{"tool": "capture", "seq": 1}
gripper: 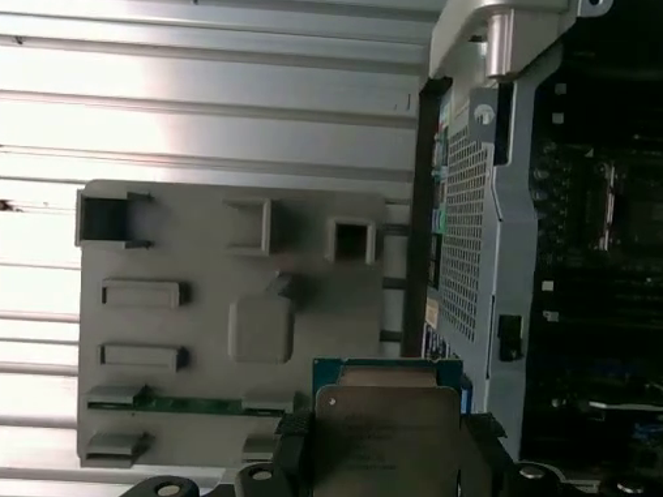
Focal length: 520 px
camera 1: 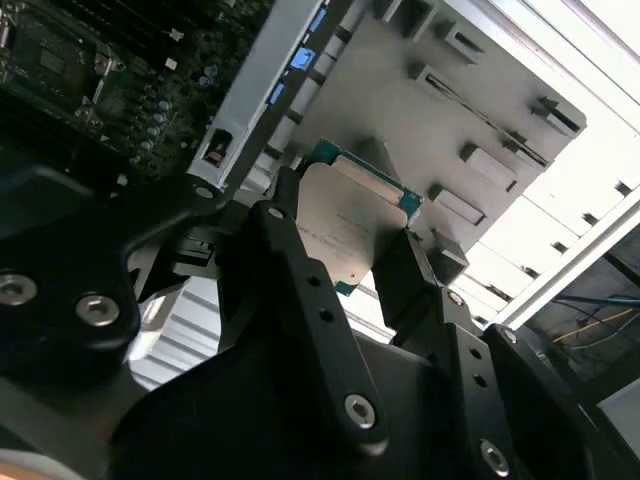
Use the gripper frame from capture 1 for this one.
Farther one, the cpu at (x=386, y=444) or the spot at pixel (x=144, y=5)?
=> The spot at pixel (x=144, y=5).
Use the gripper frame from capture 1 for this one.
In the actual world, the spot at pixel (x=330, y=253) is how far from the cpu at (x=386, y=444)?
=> Approximately 198 mm.
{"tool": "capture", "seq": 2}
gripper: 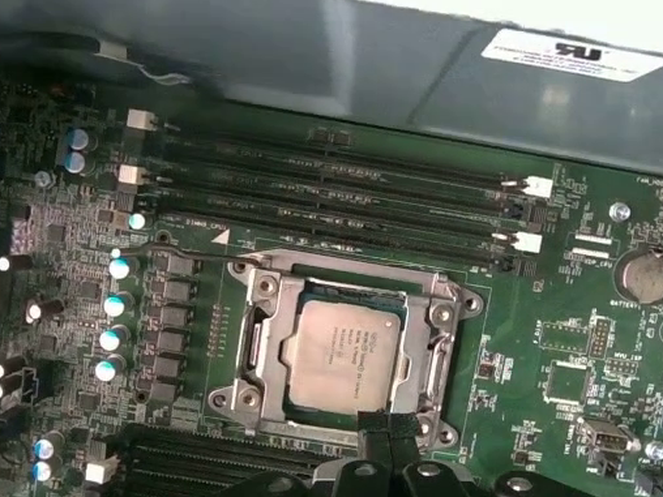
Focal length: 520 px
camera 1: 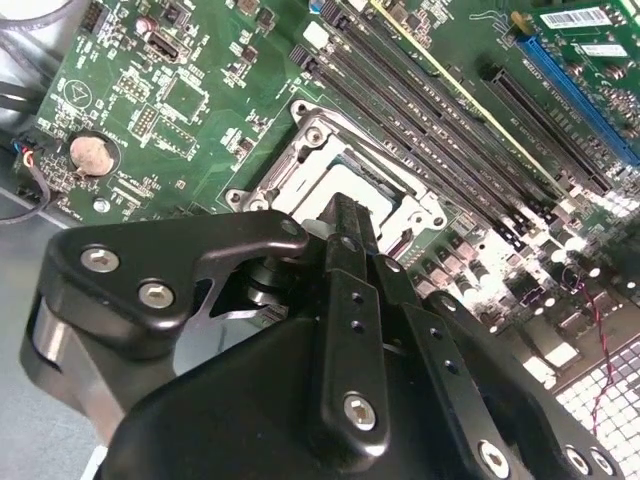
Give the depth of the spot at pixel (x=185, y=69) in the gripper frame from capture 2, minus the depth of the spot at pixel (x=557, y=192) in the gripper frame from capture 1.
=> -180 mm.
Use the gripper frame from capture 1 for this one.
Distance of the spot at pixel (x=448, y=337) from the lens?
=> Approximately 292 mm.
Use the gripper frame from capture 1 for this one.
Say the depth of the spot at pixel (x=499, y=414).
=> Approximately 215 mm.
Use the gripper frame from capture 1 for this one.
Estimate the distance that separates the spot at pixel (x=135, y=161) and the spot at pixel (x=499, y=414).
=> Approximately 301 mm.
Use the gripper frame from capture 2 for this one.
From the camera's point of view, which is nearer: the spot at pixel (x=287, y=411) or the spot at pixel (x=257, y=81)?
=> The spot at pixel (x=257, y=81).
